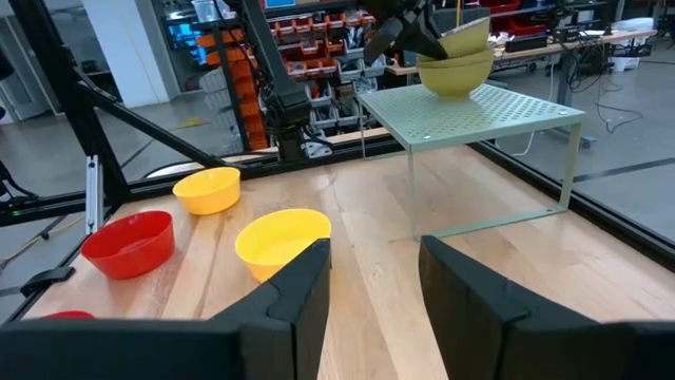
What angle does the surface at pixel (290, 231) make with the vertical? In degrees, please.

22°

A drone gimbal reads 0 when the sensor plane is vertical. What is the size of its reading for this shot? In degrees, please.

27°

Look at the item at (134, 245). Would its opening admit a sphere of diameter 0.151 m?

no

